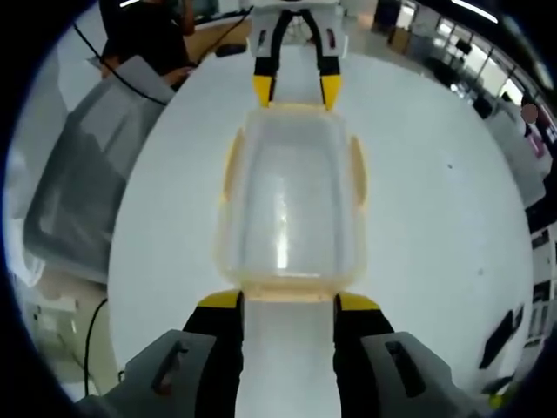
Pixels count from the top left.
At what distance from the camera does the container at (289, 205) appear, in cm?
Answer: 20.7 cm
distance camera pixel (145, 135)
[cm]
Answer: 28.1 cm
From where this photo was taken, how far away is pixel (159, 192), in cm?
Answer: 21.4 cm
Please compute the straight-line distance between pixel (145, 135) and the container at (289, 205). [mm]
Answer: 344 mm
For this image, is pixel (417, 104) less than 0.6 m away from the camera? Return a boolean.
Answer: true
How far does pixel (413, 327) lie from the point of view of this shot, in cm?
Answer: 15.0 cm
